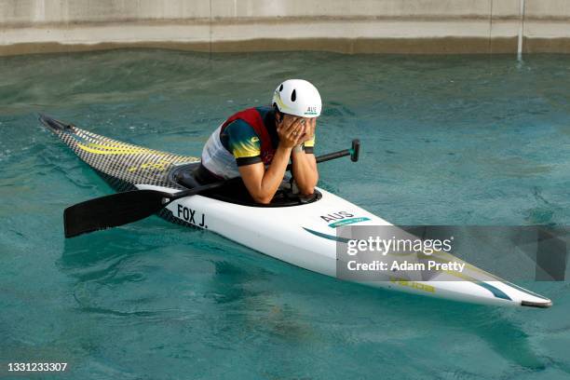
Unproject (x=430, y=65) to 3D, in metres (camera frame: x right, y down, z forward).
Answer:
(1.88, -1.60, 21.28)

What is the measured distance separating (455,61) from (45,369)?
45.1 feet

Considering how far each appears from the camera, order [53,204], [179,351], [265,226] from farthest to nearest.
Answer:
[53,204]
[265,226]
[179,351]

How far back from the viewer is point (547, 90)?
19.1 metres

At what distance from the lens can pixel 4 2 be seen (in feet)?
68.8

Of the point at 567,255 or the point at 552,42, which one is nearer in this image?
the point at 567,255

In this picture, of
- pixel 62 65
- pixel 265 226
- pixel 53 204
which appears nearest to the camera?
pixel 265 226

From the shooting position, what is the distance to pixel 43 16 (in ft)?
69.9

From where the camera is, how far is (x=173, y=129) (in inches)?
661

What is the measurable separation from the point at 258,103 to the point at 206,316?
8932 mm

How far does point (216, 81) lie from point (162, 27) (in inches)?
78.0

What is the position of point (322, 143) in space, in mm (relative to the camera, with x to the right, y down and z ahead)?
(366, -448, 16047)

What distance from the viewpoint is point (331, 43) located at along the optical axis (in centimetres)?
2208

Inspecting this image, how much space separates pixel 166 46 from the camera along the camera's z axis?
22.0 m

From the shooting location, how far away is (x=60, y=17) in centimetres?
2144

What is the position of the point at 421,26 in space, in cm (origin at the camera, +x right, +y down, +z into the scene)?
(181, -217, 2189)

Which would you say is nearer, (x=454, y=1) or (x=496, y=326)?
(x=496, y=326)

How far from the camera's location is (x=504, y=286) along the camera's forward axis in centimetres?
916

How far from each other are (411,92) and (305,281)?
895 centimetres

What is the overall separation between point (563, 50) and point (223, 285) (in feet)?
40.6

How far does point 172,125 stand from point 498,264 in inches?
276

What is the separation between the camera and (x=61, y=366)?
8.64 meters

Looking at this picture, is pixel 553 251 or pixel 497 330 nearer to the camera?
pixel 497 330
